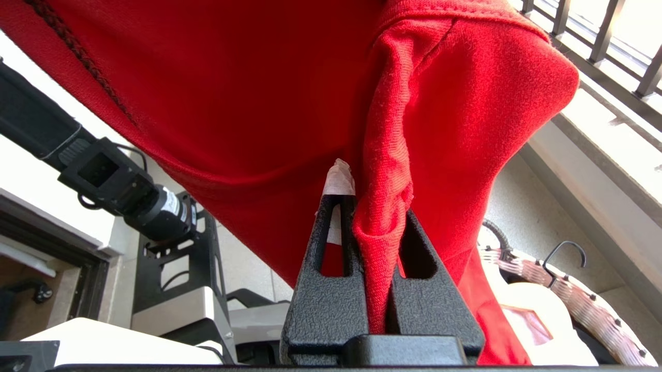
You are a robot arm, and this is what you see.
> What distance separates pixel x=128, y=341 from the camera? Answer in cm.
32.9 centimetres
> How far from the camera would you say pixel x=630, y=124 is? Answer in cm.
66.4 centimetres
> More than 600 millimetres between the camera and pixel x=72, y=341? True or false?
False
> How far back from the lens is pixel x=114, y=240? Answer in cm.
133.9 centimetres
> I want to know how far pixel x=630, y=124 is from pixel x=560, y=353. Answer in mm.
508 millimetres
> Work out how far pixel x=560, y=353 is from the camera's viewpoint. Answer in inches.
17.1 inches
